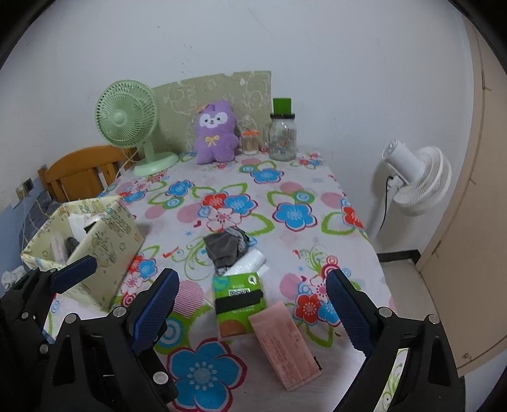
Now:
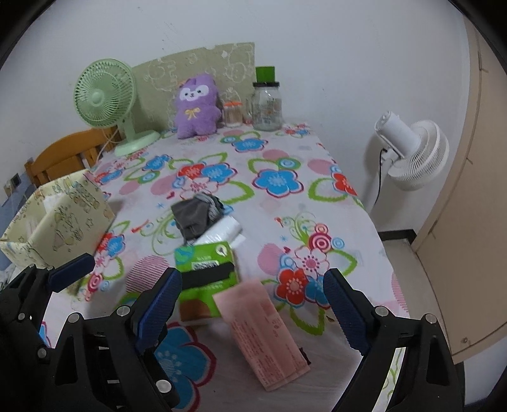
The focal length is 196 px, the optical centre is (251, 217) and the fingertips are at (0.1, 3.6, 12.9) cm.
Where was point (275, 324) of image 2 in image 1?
[296, 338]
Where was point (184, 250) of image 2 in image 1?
[221, 279]
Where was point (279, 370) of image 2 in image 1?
[298, 374]
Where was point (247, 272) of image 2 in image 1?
[270, 296]
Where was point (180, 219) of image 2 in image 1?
[214, 250]
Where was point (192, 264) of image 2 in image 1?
[228, 291]
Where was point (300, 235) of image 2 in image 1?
[314, 266]
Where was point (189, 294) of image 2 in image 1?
[226, 316]
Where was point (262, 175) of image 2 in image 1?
[281, 208]
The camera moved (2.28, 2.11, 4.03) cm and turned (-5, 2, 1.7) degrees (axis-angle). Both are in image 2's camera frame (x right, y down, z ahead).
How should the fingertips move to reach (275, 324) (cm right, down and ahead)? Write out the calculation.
Match in image 1: (296, 338)
Lens distortion: too large to triangulate
Estimated depth: about 13.3 cm
Right of the camera: about 1.8 cm
Down from the camera: about 8.2 cm
Offset = (right, down, depth) - fingertips = (1.8, 8.2, 13.3) - (0.1, 3.6, 12.9) = (1.7, 4.6, 0.4) cm
Would the fingertips close on that exact spot? no
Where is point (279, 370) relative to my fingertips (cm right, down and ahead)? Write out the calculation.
Match in image 1: (298, 374)
Lens distortion: too large to triangulate
Estimated depth: about 11.4 cm
Right of the camera: about 2.1 cm
Down from the camera: about 11.7 cm
Offset = (right, down, depth) - fingertips = (2.1, 11.7, 11.4) - (0.1, 3.6, 12.9) = (2.0, 8.1, -1.5) cm
Would the fingertips close on that exact spot? no
